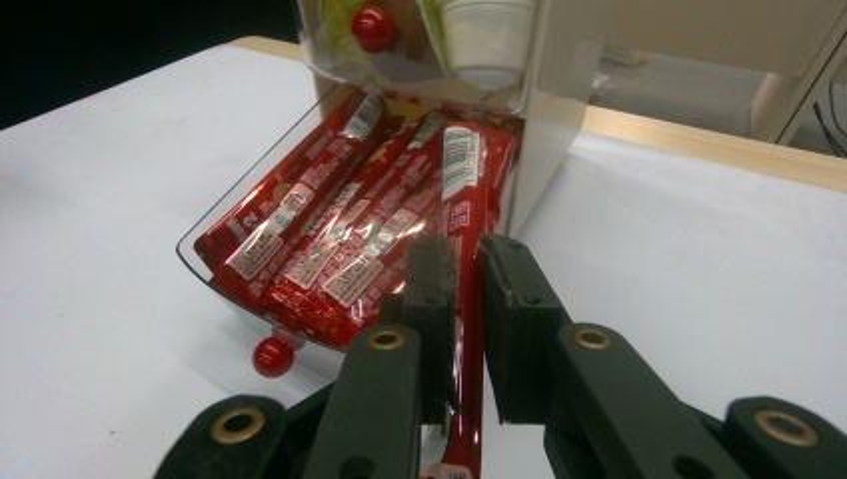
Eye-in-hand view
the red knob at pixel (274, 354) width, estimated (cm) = 1.5
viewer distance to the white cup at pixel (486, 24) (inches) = 6.9
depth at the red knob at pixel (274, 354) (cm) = 18.3
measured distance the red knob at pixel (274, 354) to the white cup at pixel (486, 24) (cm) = 16.2
